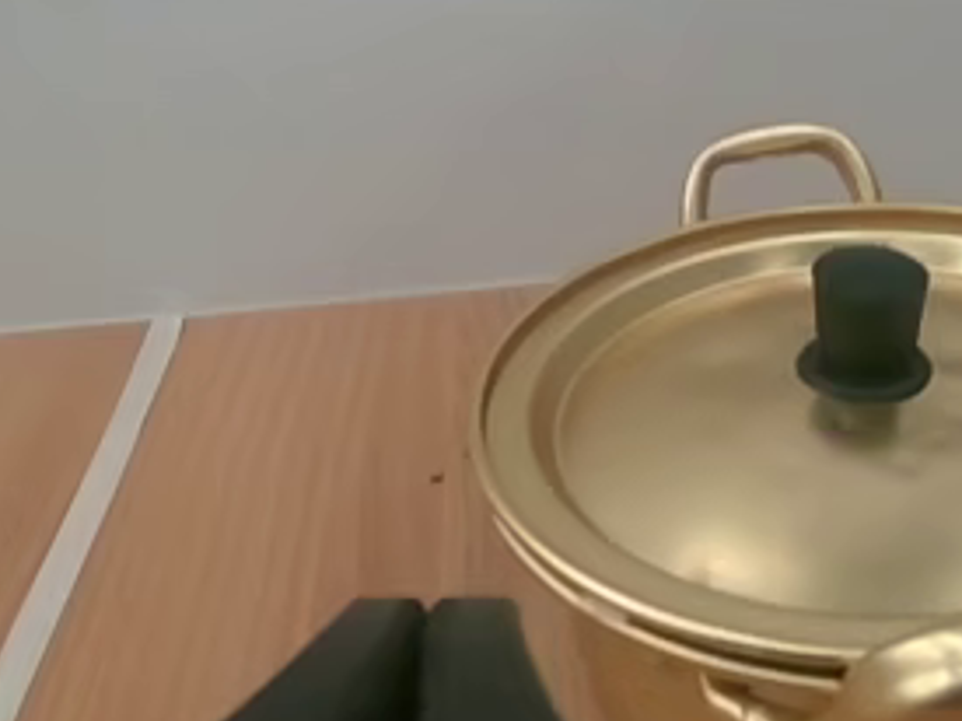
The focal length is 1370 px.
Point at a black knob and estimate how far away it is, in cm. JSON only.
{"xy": [869, 362], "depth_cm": 27.5}
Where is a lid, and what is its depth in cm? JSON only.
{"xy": [736, 449], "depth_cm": 27.2}
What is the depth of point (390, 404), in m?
0.439
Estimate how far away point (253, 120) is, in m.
0.469
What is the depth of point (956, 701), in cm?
19.2
